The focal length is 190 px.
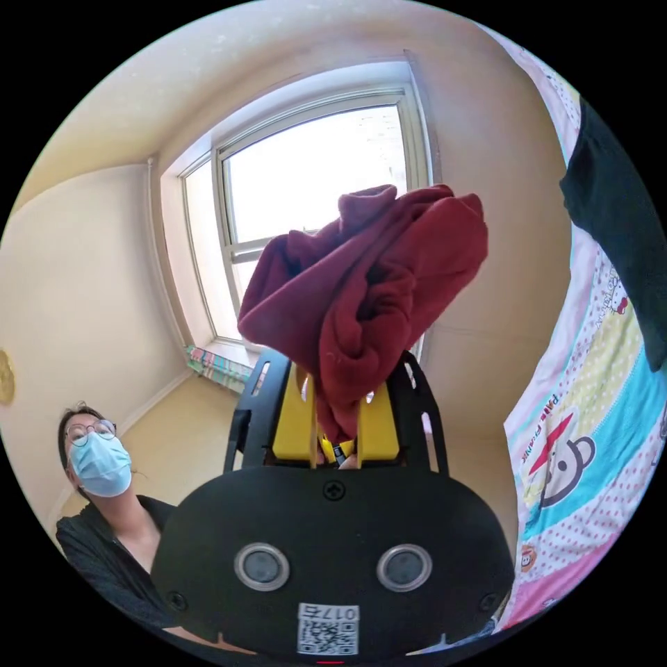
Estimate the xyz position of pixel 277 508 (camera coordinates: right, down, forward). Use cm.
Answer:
(-1.5, 4.5, 3.9)

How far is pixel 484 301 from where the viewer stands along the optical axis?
66.0 centimetres

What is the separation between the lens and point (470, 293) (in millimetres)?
680

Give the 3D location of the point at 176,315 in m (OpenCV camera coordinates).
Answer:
(-1.653, -0.265, 1.639)

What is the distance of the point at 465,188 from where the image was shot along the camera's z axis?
0.49 m

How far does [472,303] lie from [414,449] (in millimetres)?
872

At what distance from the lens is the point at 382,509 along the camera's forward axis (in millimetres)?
39

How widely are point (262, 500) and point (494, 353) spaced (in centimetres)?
105.0

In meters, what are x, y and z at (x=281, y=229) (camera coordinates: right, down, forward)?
(-0.337, -0.714, 1.111)

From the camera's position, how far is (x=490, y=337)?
0.71m

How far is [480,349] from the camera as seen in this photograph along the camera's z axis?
29.88 inches

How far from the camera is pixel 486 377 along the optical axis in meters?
0.80

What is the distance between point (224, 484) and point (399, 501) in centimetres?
5.1

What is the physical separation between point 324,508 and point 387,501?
17mm

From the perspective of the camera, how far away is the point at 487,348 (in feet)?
2.43

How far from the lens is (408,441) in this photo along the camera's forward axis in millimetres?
61

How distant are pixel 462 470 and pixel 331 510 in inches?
56.14

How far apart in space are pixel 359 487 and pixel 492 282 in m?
0.90
